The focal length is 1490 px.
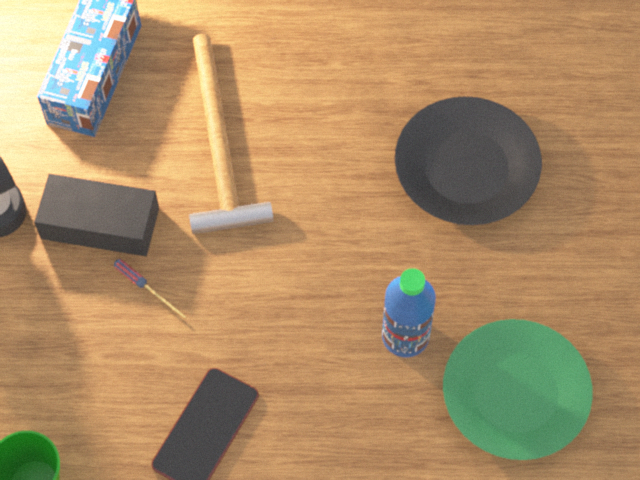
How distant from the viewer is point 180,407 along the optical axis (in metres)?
1.897

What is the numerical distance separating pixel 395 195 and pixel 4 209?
524mm

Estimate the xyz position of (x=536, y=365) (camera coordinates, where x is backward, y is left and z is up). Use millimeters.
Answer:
(-1915, -278, -161)

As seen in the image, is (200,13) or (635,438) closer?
(635,438)

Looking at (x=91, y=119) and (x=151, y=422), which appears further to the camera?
(x=91, y=119)

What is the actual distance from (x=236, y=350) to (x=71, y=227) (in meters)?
0.270

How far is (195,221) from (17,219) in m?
0.238

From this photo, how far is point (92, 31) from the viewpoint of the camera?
2.058m

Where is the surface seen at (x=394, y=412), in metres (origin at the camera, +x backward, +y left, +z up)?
(-1.892, -0.095, -0.219)

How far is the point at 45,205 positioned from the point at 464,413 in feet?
2.004

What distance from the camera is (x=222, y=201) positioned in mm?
2000

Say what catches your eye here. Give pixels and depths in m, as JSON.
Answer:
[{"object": "screwdriver", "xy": [140, 281], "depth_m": 1.959}, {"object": "phone", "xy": [205, 427], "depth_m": 1.876}]

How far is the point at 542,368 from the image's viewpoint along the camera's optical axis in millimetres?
1913

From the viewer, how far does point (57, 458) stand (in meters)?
1.789

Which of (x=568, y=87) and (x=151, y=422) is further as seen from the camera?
(x=568, y=87)

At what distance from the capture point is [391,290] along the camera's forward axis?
1.819 metres

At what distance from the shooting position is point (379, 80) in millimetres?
2109

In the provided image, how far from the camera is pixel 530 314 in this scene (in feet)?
6.400
